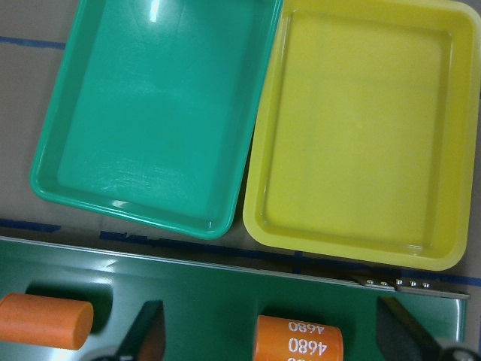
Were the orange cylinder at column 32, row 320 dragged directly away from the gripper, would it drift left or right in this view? left
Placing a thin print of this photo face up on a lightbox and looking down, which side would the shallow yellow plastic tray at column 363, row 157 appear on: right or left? right
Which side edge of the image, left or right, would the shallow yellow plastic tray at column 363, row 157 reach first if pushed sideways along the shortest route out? right
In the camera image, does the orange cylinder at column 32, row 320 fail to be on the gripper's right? yes
